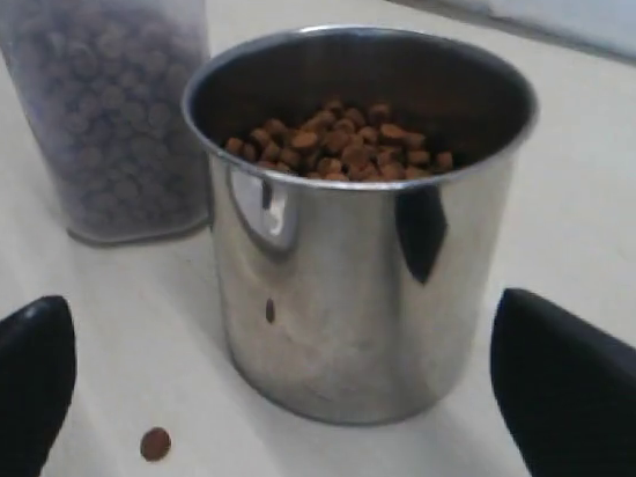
**Question:** Looking at the picture, what's the actual width of the short shiny stainless-steel mug? (Unit: metres) Just the number.
**Answer:** 0.072

**Question:** Figure out whether the tall translucent plastic container or the short shiny stainless-steel mug is nearer the camera.
**Answer:** short shiny stainless-steel mug

**Question:** What's your best estimate of how long the short shiny stainless-steel mug is? (Unit: metres) Just the number.
**Answer:** 0.113

